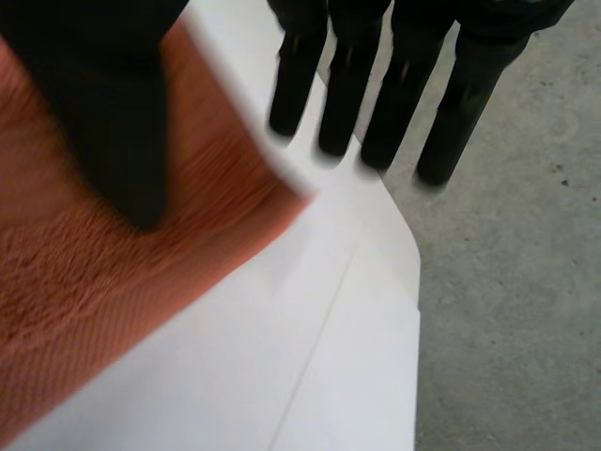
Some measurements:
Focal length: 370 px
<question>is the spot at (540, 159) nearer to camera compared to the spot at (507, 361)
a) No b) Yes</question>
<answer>b</answer>
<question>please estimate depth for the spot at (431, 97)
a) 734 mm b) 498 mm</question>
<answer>b</answer>
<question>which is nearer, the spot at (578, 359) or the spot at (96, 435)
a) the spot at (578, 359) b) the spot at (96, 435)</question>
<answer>b</answer>
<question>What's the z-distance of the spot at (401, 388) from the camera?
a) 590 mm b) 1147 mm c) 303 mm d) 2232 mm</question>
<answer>c</answer>
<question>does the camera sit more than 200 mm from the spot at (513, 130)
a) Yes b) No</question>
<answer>a</answer>
